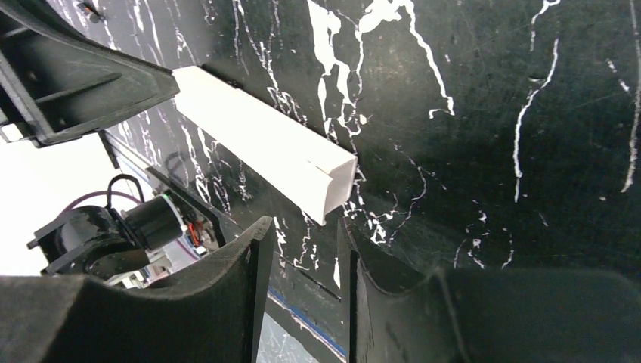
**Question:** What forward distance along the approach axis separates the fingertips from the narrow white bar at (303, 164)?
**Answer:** The narrow white bar at (303, 164): 29 mm.

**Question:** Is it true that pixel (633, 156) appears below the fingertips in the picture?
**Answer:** No.

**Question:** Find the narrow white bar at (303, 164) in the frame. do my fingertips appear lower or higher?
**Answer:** The fingertips are lower in the frame.

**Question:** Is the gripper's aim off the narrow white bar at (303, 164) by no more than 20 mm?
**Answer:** Yes.

